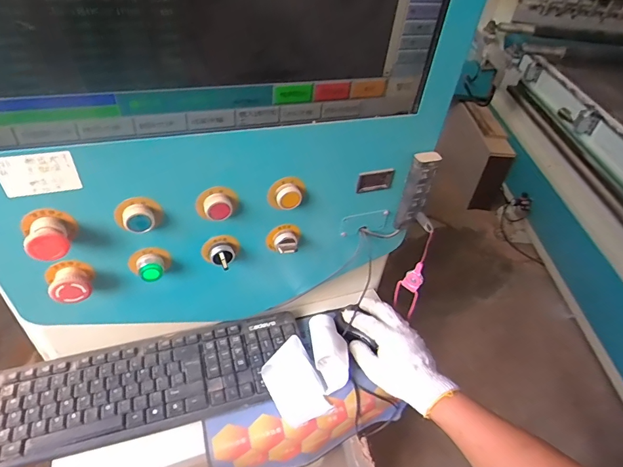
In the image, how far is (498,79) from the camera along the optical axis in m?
2.182

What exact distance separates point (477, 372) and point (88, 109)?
6.573 ft

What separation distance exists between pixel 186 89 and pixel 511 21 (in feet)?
8.055

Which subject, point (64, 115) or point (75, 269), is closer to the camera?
point (64, 115)

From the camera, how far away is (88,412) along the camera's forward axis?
50.5 cm

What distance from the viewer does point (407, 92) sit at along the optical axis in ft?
1.465

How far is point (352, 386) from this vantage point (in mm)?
578

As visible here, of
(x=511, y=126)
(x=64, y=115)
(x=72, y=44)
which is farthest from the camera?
(x=511, y=126)

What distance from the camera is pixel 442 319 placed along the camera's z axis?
80.92 inches

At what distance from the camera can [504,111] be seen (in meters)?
2.383

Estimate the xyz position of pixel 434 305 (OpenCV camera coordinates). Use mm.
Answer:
(633, 373, 2089)

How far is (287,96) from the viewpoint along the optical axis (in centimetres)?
39.8

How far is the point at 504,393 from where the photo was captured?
1844 millimetres

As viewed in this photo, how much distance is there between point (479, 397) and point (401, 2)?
1.916 metres

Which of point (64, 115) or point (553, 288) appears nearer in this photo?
point (64, 115)

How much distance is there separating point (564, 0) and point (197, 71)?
7.344 feet

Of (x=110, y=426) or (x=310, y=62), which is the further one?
(x=110, y=426)

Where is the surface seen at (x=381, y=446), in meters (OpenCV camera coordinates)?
(0.244, 0.747, 1.418)

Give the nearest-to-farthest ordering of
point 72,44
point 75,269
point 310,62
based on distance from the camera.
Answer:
point 72,44
point 310,62
point 75,269

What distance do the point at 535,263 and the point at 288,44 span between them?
7.174 feet

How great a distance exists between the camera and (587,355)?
1.829 metres

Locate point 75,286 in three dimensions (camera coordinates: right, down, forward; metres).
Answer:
(-0.246, 0.056, 0.422)

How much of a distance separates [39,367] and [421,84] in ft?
1.961
